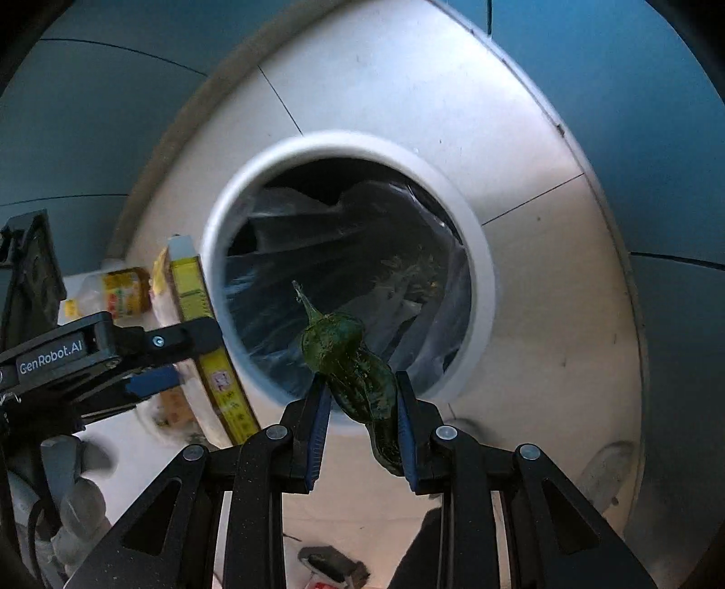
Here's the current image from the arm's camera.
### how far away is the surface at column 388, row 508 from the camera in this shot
557 mm

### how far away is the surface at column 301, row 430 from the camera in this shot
80 mm

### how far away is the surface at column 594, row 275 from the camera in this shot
312 mm

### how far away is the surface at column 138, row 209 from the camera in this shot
634 mm

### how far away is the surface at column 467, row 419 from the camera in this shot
438 mm

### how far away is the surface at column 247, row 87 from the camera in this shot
448 mm

